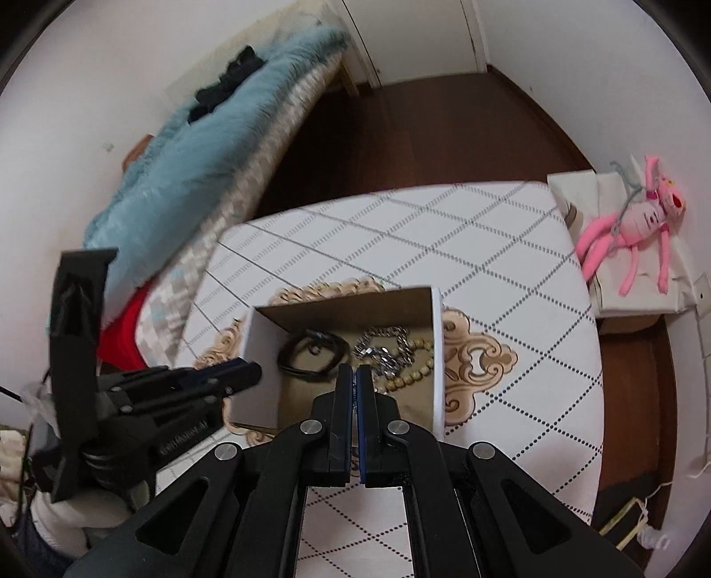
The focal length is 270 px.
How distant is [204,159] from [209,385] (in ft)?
1.734

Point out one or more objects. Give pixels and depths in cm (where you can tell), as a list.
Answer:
- pink plush toy (639, 222)
- black cord bracelet (311, 351)
- teal blanket (200, 169): 46.0 cm
- open cardboard box (437, 356): 17.7 cm

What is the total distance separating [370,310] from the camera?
0.797 feet

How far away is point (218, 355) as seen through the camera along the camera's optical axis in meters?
0.342

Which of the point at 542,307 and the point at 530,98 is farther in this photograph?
the point at 530,98

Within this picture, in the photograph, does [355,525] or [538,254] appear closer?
[355,525]

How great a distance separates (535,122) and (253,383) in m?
1.590

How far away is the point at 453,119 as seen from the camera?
1.128m

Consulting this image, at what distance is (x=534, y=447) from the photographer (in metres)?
0.173

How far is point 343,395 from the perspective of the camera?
0.322 feet

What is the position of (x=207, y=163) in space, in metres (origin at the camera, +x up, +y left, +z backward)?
(0.296, 0.314, -0.470)

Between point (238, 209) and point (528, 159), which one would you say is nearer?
point (238, 209)

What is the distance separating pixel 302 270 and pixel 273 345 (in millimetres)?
115

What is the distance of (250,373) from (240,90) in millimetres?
1006

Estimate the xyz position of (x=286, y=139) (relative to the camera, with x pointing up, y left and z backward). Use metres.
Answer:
(0.511, 0.214, -0.737)

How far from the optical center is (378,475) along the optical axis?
0.212ft

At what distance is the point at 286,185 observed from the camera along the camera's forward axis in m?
1.292

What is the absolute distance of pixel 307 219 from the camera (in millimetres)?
400
